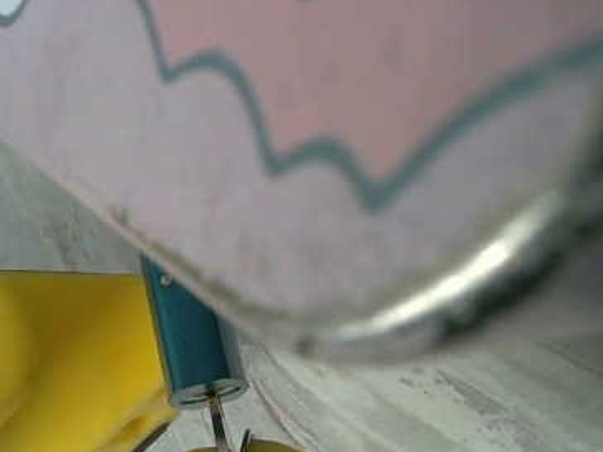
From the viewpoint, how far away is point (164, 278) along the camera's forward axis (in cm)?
8.4

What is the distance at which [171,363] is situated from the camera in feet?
0.268

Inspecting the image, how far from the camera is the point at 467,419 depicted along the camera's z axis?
0.121 m

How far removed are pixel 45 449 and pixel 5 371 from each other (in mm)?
51

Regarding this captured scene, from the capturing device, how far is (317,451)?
15.7 centimetres

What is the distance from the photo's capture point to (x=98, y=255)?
27.0 centimetres

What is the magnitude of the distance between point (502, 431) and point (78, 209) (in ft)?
0.728

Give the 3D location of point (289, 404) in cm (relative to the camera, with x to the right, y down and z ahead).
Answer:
(-0.3, 4.6, 16.5)

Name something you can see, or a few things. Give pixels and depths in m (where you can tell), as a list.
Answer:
- thin metal key [224, 432]
- tin [358, 53]
- padlock [189, 343]: 0.081 m

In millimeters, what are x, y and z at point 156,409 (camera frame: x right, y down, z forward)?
(-27, 34, 118)

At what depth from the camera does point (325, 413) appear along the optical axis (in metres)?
0.153

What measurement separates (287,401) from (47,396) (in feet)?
0.219

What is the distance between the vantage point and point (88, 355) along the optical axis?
11.2 cm

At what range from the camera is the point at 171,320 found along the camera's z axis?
82 millimetres
